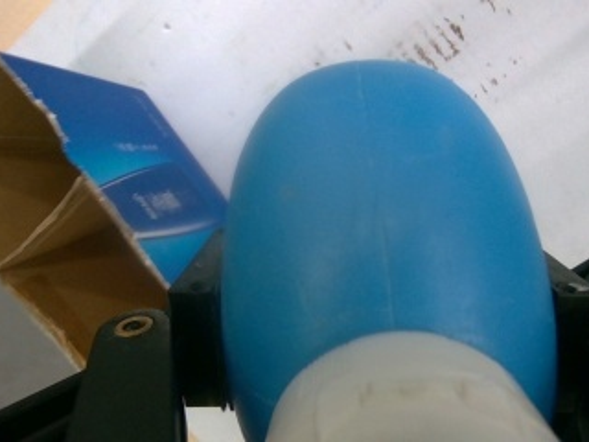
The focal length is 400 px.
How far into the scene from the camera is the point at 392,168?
0.070m

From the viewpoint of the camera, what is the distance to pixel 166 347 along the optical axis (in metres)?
0.067

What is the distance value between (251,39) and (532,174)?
285mm

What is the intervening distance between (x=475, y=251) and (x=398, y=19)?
0.338 meters

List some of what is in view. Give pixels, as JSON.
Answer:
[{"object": "blue box", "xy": [72, 240]}]

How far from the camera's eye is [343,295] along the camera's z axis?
0.210 feet

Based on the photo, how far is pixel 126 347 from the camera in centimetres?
6.7

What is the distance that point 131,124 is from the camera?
0.341 metres

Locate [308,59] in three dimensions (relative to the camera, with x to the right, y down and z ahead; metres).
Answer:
(0.013, -0.148, 0.366)

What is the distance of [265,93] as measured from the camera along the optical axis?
380mm

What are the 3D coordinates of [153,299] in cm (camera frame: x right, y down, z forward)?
(-12.9, 7.2, 37.8)

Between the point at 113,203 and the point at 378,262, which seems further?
the point at 113,203

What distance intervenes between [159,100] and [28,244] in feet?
0.637

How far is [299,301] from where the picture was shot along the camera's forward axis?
6.6 centimetres

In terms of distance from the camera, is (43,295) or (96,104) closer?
(43,295)

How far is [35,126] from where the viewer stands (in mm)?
355

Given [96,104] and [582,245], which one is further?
[582,245]

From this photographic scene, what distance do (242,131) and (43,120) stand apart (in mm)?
168
